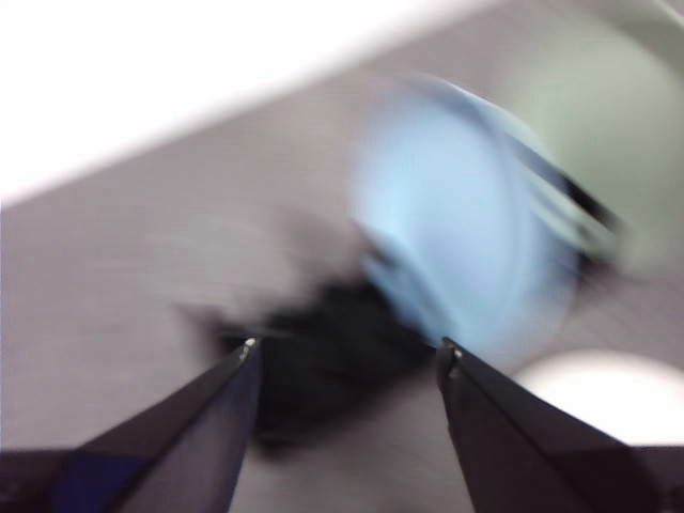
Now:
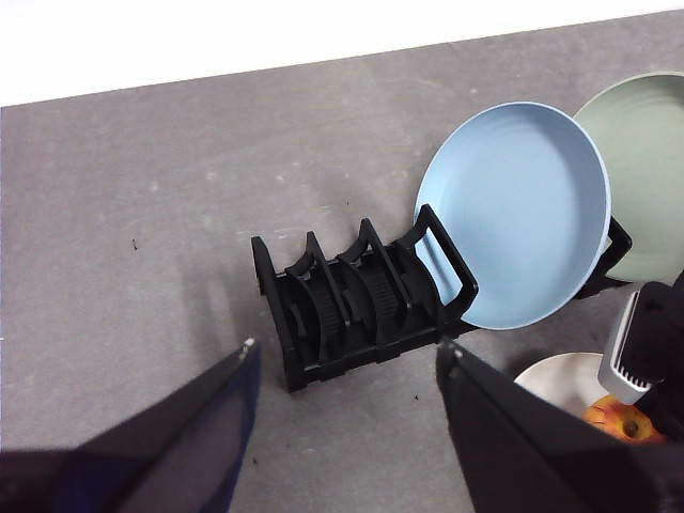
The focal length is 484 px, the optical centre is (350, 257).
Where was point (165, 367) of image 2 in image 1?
hidden
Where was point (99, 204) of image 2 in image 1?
[101, 288]
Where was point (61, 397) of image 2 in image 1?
hidden
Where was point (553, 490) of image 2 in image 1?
on the gripper
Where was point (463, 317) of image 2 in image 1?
hidden
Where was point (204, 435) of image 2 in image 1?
on the gripper
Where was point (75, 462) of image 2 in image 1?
on the gripper
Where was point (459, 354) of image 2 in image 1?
on the gripper
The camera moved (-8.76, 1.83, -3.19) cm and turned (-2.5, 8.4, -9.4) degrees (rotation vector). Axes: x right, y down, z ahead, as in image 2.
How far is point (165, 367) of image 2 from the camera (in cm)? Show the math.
Match in image 1: hidden, so can't triangulate
Estimated depth: about 44.4 cm
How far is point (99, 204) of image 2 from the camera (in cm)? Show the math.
Match in image 1: (101, 288)
Lens distortion: small
Without the rotation = (101, 288) rotated by (2.5, -8.4, 9.4) degrees = (3, 218)
Parallax in x = 3 - 99 = -96 px
Pixels from centre = 3 - 350 = -347 px
Depth = (focal length * move right - pixels from centre * move ahead) / parallax = (484 * (-8.76) - (-347) * (-3.19)) / (-96) = (-4239.84 - 1106.93) / (-96) = -5346.77 / (-96) = 55.7 cm
